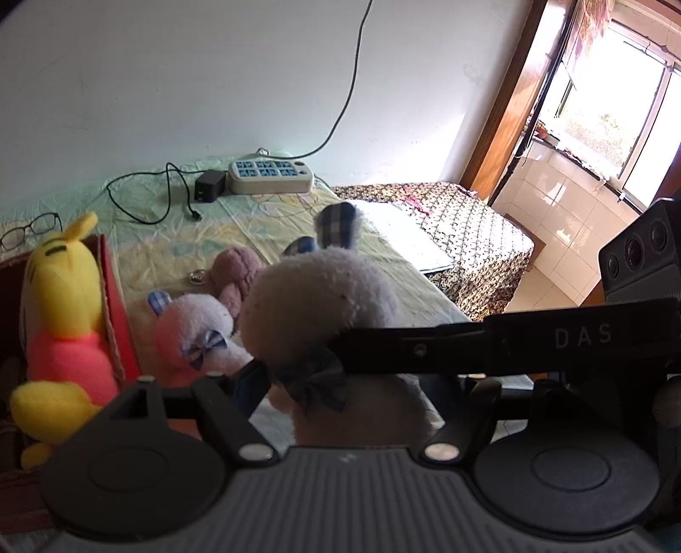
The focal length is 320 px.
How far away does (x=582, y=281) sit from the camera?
2.08 m

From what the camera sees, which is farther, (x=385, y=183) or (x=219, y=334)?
(x=385, y=183)

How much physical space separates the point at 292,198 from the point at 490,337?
0.54 meters

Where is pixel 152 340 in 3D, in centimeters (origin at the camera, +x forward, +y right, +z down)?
(28.6, -21.2, 6.1)

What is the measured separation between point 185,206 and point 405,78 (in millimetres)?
731

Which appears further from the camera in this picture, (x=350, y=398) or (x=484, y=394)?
(x=350, y=398)

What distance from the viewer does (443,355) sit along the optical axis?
0.11 m

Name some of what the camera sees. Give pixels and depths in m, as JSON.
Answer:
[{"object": "table", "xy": [179, 243], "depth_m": 0.410}, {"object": "red cardboard box", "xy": [113, 306], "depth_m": 0.177}, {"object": "dusty-pink plush bear", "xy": [238, 272], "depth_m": 0.334}, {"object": "checked bow", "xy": [312, 377], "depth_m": 0.119}, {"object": "blue bow", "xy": [196, 354], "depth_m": 0.242}]

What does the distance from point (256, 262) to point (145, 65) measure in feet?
1.56

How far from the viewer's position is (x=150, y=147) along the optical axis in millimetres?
518

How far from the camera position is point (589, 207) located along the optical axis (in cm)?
188.7

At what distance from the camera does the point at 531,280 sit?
2271 mm

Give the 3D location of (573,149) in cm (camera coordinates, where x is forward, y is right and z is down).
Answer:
(177.9, 166.5, -99.3)

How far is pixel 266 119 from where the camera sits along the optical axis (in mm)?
653

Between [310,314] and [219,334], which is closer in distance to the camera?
[310,314]

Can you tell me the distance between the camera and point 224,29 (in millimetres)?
438

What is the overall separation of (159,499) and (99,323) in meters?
0.17

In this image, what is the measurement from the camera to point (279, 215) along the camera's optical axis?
525mm
